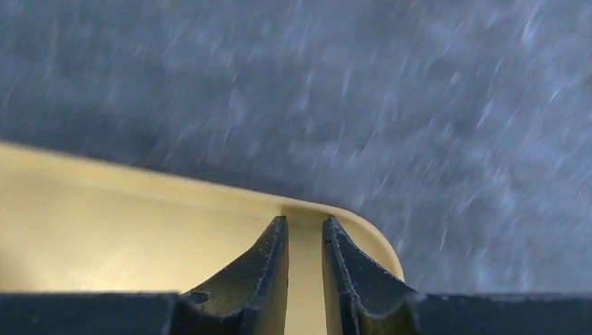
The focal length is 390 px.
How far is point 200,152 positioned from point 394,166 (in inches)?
3.11

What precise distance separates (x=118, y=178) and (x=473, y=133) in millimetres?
145

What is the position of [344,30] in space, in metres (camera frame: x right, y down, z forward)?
(0.020, -0.056, 0.163)

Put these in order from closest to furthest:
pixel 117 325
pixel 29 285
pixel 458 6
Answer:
pixel 117 325, pixel 29 285, pixel 458 6

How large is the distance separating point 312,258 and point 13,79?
13.2 cm

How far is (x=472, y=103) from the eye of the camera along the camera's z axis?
16.7 centimetres

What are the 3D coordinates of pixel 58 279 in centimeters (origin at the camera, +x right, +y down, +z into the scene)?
(-8.9, 4.2, 14.8)

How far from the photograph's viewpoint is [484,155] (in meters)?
0.167

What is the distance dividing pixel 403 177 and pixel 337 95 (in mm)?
44

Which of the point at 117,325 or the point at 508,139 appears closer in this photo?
the point at 117,325

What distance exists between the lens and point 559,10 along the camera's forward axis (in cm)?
17.2

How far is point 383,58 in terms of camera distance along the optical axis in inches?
6.45

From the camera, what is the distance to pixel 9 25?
150 millimetres

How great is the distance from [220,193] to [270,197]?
0.064 ft

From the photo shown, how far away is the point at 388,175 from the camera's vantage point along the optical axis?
163 mm

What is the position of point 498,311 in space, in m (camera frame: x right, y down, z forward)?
(0.017, 0.012, 0.033)

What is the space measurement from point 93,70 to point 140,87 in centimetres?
1.8

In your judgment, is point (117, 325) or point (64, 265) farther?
point (64, 265)

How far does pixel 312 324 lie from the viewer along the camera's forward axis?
0.514ft

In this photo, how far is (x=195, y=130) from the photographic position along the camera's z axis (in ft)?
0.511

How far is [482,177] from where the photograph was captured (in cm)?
16.7

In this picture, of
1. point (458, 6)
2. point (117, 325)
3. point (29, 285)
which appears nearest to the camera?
point (117, 325)

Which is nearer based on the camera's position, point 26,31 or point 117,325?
point 117,325
